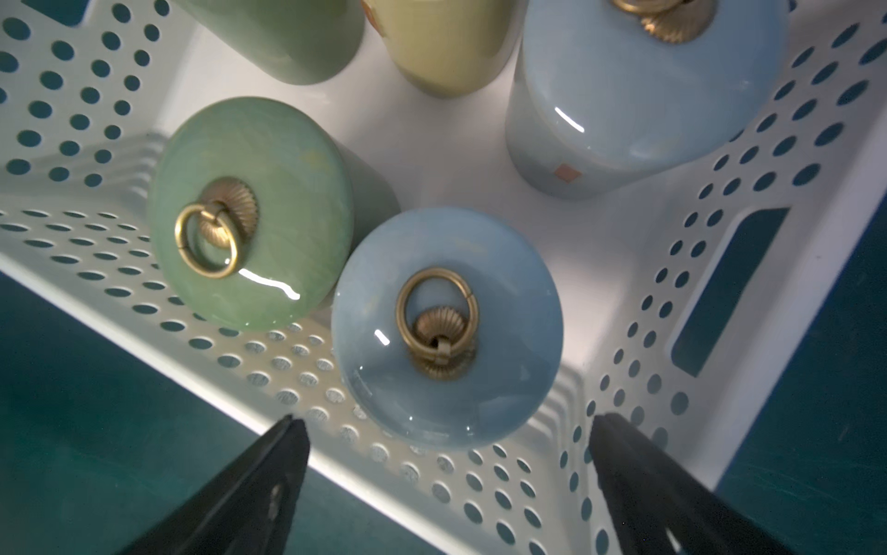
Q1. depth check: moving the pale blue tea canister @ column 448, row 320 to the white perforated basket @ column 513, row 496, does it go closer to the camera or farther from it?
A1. Farther.

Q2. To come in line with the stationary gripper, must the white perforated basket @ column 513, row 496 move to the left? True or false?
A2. True.

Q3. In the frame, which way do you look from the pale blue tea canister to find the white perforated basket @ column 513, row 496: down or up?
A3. Down.

